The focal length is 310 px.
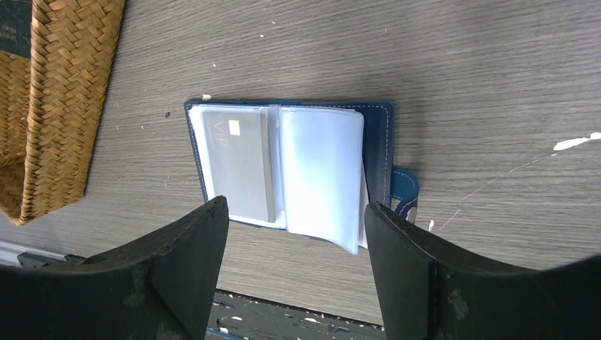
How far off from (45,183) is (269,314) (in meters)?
0.249

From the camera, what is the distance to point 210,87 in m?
0.229

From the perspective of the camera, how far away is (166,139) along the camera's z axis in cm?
26.8

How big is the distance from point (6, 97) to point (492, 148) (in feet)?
1.362

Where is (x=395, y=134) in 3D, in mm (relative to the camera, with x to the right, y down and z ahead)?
(57, -22, 187)

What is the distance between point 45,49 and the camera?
20.5 centimetres

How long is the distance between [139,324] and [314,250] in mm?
185

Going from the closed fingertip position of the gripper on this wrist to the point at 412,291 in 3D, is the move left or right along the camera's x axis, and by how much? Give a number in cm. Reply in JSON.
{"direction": "right", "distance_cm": 3.4}

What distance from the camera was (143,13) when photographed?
0.230 metres

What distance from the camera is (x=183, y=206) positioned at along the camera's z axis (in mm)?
292

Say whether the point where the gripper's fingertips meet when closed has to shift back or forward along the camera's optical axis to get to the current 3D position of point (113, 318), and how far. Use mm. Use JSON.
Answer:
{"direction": "back", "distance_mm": 90}

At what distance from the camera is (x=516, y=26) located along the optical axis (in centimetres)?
14.5

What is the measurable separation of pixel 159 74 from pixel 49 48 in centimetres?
6.9

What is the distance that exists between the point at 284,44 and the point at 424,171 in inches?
4.66

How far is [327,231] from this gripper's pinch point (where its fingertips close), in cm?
7.5

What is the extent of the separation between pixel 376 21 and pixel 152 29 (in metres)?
0.169

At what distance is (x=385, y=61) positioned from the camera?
0.571ft

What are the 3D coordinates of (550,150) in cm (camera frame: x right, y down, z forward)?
(12.8, -1.1, 15.7)

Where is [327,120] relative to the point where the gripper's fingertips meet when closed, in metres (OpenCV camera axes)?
(0.019, -0.048, 0.038)

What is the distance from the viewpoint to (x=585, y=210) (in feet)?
0.525

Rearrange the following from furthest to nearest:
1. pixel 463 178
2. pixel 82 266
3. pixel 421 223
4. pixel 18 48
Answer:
pixel 18 48 → pixel 421 223 → pixel 463 178 → pixel 82 266

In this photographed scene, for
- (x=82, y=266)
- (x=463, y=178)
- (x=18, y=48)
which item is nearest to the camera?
(x=82, y=266)

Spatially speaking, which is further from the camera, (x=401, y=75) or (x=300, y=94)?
(x=300, y=94)

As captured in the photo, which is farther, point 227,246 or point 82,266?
point 227,246

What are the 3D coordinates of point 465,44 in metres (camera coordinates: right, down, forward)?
(0.084, -0.065, 0.156)

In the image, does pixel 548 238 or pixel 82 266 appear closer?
pixel 82 266

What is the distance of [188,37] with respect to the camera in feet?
0.726
